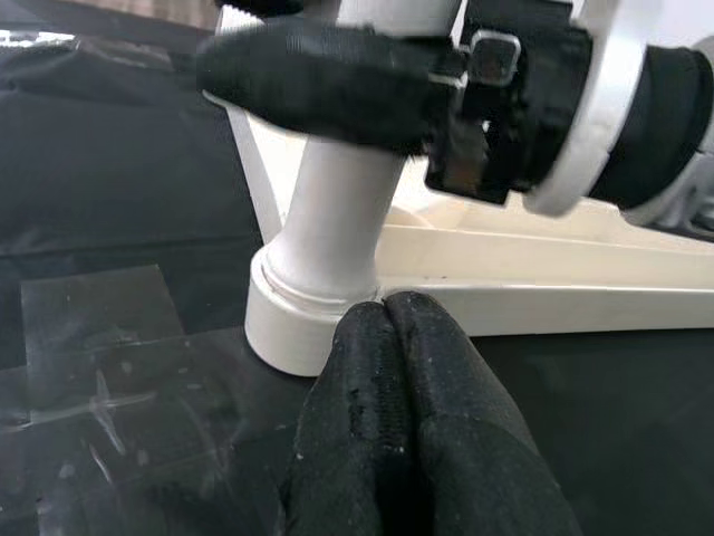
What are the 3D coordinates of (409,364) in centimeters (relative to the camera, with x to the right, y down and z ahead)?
(0.7, 1.4, 6.9)

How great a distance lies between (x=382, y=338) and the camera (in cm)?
7.4

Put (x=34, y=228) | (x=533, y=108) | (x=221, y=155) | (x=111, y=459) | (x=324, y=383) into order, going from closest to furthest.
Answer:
(x=324, y=383)
(x=533, y=108)
(x=111, y=459)
(x=34, y=228)
(x=221, y=155)

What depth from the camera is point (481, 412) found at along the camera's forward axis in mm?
60

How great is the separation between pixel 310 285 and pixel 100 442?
0.258 ft

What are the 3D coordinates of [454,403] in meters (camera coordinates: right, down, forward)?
(0.012, 0.018, 0.061)

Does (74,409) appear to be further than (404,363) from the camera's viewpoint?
Yes

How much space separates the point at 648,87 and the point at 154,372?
169mm

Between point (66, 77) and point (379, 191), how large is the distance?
13.41 inches

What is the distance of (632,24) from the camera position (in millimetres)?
96

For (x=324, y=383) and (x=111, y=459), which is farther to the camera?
(x=111, y=459)

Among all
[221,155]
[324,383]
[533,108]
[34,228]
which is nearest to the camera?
[324,383]

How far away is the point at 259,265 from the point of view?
0.170 m

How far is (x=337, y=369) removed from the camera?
0.069 m

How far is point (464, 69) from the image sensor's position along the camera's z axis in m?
0.100

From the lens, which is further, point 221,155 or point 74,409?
point 221,155

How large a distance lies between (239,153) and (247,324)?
7.10 inches

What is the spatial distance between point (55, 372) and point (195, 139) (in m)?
0.219

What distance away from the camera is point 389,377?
66mm

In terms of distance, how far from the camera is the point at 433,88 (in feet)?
0.329

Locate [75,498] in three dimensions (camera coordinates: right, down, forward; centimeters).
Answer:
(-7.6, 6.0, 12.0)

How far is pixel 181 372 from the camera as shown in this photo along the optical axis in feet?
0.537
